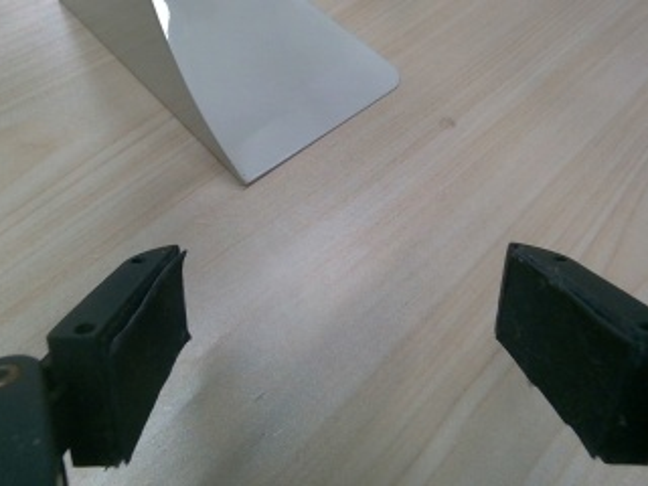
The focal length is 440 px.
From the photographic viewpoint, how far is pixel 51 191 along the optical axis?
0.471ft

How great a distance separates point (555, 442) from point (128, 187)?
5.94 inches

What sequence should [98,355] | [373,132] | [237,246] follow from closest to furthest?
[98,355], [237,246], [373,132]

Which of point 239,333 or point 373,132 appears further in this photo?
point 373,132

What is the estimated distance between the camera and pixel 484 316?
137mm

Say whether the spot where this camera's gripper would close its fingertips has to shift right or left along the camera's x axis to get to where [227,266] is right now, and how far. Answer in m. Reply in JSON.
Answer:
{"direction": "left", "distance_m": 0.034}

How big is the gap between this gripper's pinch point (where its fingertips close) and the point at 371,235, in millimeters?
36

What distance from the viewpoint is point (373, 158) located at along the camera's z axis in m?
0.162

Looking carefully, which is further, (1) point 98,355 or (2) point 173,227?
(2) point 173,227

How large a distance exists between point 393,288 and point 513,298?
4.9 cm

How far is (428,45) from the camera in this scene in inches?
7.65

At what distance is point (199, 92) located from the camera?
170 millimetres

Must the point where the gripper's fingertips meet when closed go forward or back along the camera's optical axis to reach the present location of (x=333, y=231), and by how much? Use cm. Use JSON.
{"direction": "forward", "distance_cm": 3.2}

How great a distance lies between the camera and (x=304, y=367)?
125 millimetres

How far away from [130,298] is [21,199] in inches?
3.98

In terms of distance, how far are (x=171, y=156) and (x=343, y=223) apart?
0.066 m

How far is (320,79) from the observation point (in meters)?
0.178

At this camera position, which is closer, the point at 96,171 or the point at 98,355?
the point at 98,355

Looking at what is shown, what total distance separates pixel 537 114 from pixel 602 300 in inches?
5.14

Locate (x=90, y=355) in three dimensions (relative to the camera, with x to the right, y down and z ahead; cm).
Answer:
(-3.4, 1.6, 6.1)

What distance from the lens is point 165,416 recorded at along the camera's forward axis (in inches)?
4.52

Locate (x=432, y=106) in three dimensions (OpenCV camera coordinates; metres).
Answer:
(0.043, -0.054, 0.177)

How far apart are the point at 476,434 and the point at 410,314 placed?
37 millimetres

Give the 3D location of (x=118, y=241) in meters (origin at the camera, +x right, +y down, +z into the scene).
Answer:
(-0.066, 0.000, 0.137)

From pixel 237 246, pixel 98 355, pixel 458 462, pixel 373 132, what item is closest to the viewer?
pixel 98 355

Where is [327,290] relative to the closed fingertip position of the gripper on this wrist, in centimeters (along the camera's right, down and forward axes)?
(-0.3, 0.7, 2.2)

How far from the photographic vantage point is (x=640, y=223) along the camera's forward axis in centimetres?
15.8
